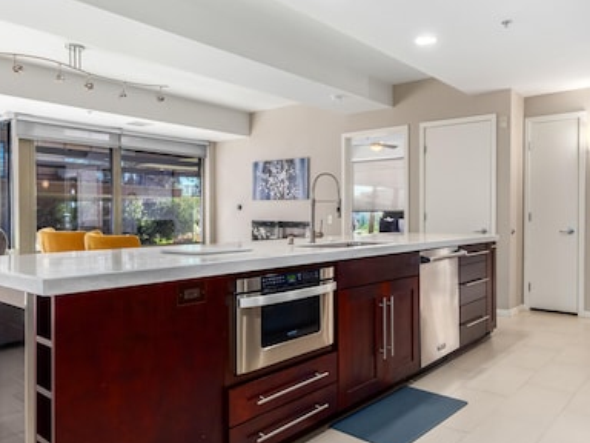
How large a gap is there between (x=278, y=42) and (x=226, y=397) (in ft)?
10.9

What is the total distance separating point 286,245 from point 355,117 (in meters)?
3.77

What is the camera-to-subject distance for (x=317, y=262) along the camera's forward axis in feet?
7.63

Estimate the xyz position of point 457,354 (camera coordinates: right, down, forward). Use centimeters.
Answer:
(128, 104, 363)

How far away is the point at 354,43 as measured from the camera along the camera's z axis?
4449mm

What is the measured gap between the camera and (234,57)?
3985mm

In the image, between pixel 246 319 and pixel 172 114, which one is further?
pixel 172 114

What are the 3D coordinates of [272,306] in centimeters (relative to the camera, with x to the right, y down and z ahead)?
(-9, 38, 215)

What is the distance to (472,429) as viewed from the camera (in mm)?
2387

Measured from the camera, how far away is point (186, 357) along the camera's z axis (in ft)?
5.98

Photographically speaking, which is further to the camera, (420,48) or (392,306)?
(420,48)

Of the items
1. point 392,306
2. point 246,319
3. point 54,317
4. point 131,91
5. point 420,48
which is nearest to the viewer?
point 54,317

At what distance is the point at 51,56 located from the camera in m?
4.86

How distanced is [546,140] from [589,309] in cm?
189

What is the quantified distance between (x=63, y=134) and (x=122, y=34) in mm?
3443

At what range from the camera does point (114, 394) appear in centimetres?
165

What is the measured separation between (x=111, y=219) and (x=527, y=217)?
18.5ft

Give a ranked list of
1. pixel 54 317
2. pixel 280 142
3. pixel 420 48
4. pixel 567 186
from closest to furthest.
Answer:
pixel 54 317, pixel 420 48, pixel 567 186, pixel 280 142

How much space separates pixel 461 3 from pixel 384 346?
228 centimetres

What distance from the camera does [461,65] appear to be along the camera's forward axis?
166 inches

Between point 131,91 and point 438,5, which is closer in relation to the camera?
point 438,5

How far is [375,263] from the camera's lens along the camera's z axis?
2.72 m

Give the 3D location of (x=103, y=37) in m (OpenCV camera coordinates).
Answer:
(-1.34, -1.30, 3.51)
